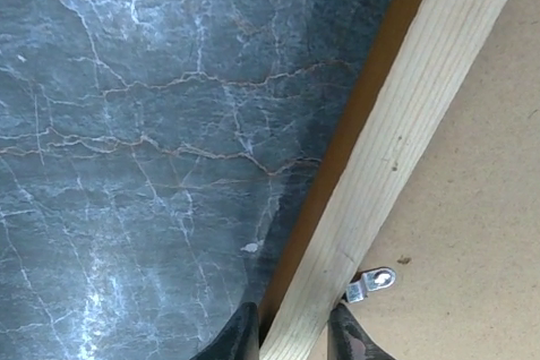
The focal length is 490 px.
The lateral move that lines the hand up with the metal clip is 2.4 centimetres to the right.
